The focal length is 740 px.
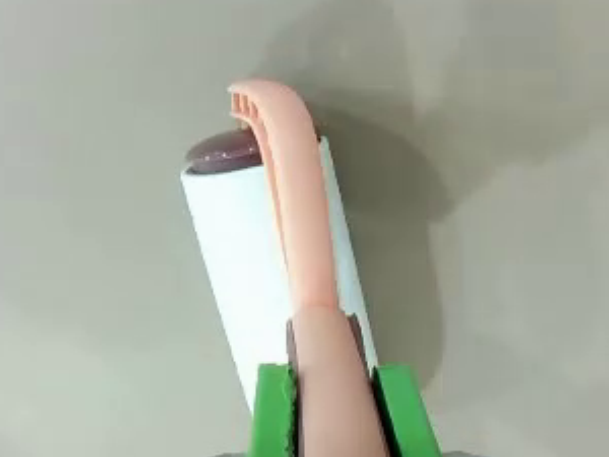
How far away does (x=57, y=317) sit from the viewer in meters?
0.318

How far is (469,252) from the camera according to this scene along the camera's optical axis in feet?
0.735

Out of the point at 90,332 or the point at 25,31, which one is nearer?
the point at 25,31

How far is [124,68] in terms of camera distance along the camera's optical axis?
0.832 feet

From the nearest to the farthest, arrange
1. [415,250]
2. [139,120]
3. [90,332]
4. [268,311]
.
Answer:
[268,311]
[415,250]
[139,120]
[90,332]

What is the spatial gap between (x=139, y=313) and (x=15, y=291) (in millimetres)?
74

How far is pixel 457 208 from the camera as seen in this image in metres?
0.221

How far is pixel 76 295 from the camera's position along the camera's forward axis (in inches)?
12.10

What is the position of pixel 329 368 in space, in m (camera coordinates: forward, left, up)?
(0.139, -0.005, -0.027)

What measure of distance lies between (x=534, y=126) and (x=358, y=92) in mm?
54

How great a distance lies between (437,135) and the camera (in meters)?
0.214

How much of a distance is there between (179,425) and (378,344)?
4.35 inches

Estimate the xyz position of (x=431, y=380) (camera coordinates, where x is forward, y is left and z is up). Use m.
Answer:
(0.247, -0.043, -0.053)

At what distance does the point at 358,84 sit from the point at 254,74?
0.118 ft

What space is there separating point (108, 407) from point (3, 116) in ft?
0.454

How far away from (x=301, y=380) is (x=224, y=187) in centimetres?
7.0

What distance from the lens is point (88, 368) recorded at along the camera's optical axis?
0.322m

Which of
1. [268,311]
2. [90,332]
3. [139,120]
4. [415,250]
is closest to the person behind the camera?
[268,311]

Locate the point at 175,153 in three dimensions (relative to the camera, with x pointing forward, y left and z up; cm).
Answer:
(25.7, 4.6, 2.6)

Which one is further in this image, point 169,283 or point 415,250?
point 169,283

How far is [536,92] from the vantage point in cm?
19.7

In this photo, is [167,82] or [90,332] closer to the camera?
[167,82]

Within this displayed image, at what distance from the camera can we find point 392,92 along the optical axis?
0.706 feet
